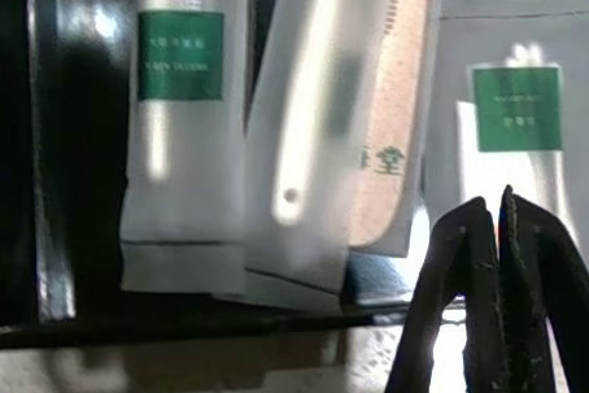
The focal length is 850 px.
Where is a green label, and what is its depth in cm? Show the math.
Position in the image: (514, 92)
Endpoints: (477, 110), (560, 108)
Span in pixels = sqrt((560 - 477)**2 + (110 - 108)**2) = 83 px
True span ~ 2.8 cm
Depth = focal length * true span / span in pixels = 850 * 2.8 / 83 = 28.7 cm
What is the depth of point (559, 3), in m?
0.28
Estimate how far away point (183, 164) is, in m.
0.26
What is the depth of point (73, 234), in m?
0.27
